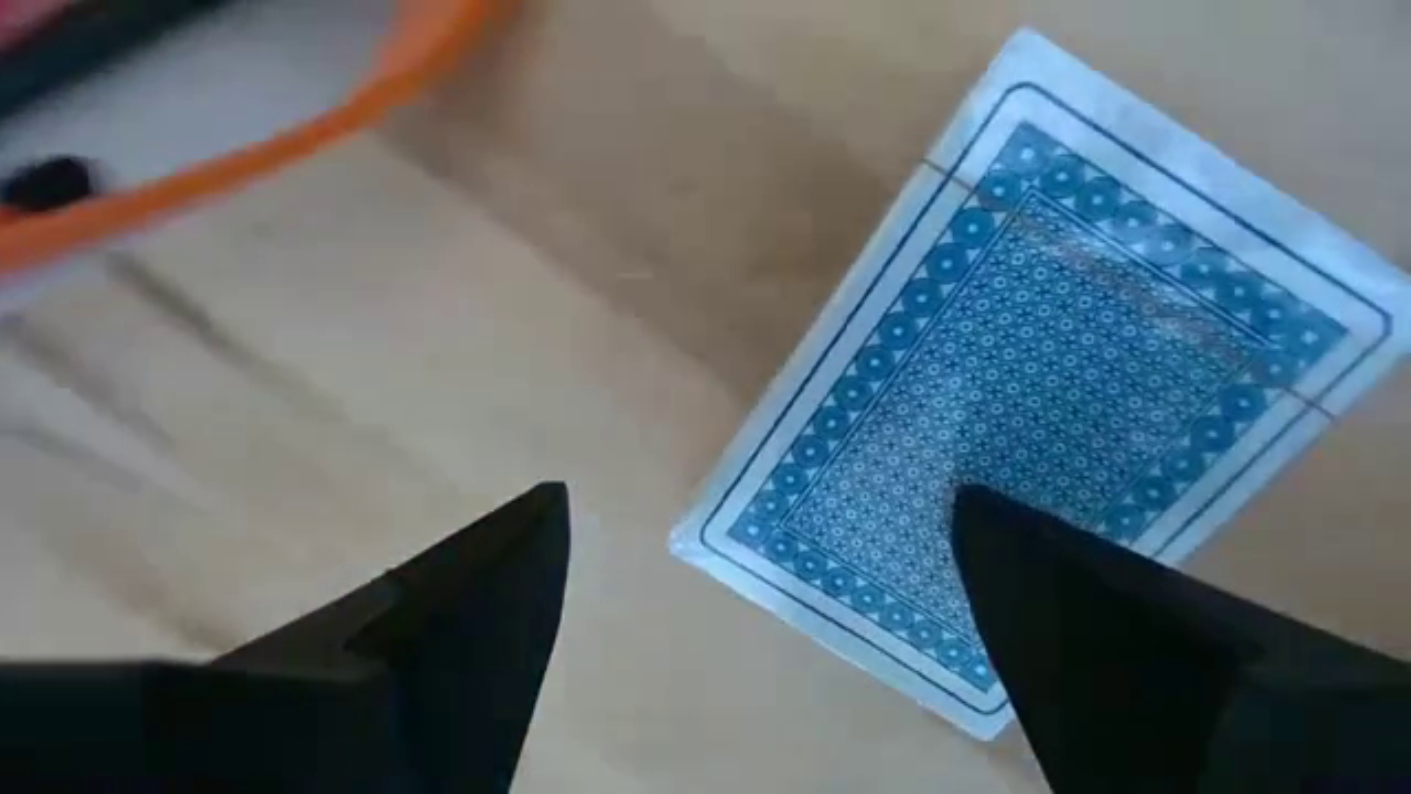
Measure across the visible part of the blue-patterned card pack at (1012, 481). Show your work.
Real size ≈ 10.7 cm
Edges: (879, 679), (1232, 159)
Size in pixels = √((1232 - 879)² + (679 - 159)²) = 628 px
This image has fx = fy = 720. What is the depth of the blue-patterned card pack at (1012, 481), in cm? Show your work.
Distance from the camera = focal length · real size / size in pixels = 720 · 10.7 / 628 = 12.3 cm
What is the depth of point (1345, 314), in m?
0.108
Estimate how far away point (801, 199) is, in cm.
11.6
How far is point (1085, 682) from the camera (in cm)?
7.7
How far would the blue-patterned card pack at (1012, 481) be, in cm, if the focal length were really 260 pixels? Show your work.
Distance from the camera = focal length · real size / size in pixels = 260 · 10.7 / 628 = 4.4 cm
